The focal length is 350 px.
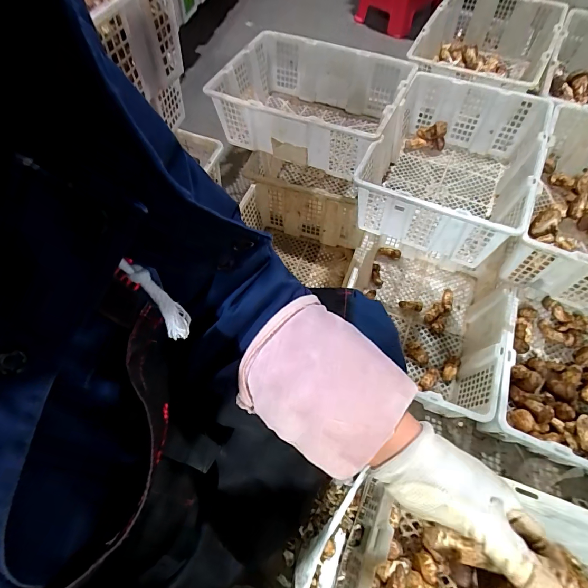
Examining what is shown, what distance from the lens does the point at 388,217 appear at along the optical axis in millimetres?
819

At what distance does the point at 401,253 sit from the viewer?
41.00 inches

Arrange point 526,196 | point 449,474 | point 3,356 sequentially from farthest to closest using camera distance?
point 526,196 > point 449,474 > point 3,356

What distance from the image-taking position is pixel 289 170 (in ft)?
4.015

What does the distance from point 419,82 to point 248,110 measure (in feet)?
1.575

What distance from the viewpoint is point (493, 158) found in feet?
3.252

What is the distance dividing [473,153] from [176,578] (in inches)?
45.13

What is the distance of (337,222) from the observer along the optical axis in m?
1.006

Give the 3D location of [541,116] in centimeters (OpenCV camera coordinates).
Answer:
(61.3, -43.9, 86.6)

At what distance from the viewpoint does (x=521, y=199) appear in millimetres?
727

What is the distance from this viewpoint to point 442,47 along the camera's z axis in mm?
1175

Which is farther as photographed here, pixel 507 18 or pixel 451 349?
pixel 507 18

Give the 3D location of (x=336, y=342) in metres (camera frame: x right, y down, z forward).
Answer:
(0.037, 0.042, 0.302)

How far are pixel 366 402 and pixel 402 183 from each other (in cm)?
82.5

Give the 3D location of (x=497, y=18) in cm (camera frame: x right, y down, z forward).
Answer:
(68.1, -92.1, 116.9)

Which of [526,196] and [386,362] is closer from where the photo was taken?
[386,362]

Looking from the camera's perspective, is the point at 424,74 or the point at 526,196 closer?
the point at 526,196

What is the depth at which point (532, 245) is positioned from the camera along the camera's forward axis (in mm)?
678

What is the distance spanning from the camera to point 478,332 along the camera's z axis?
87.7cm

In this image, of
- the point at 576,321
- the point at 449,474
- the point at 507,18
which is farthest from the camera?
the point at 507,18

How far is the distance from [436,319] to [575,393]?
341 millimetres

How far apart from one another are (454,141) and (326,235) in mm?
454
